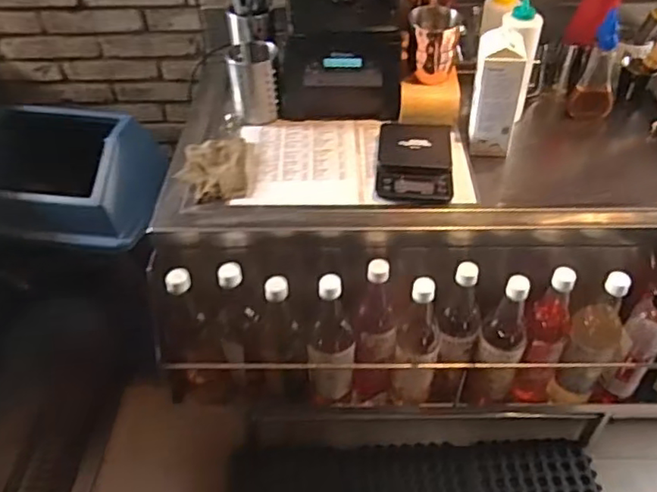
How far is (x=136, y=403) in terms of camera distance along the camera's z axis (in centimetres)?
154.5

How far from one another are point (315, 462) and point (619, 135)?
3.508 feet

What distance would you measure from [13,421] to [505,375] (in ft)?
3.81

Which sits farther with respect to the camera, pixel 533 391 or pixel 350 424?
pixel 350 424

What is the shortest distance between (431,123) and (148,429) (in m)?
1.04

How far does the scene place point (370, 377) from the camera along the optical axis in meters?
1.07

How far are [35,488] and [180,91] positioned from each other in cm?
102.8

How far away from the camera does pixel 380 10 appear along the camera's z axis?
103.9 cm

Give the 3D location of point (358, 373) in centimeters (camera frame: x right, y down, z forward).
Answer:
(5.6, 23.3, 107.5)

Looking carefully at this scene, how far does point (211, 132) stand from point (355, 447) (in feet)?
3.08

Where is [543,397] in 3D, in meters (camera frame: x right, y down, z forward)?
(0.398, 0.281, 1.078)

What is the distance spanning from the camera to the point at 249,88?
107.2 cm

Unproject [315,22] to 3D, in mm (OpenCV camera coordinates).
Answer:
(-23, -400, 1053)

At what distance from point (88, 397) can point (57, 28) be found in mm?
905

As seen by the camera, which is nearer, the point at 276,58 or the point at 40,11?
the point at 276,58

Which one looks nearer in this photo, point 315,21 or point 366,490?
point 315,21

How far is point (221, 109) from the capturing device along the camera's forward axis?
1.13 meters

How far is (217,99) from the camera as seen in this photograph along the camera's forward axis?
45.35 inches

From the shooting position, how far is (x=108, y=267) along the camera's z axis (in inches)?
60.31

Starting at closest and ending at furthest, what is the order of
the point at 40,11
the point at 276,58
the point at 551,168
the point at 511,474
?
the point at 276,58 < the point at 551,168 < the point at 40,11 < the point at 511,474

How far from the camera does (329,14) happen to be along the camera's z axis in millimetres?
1053

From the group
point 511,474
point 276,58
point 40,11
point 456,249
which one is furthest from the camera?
point 511,474

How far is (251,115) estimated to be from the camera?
109.3 centimetres
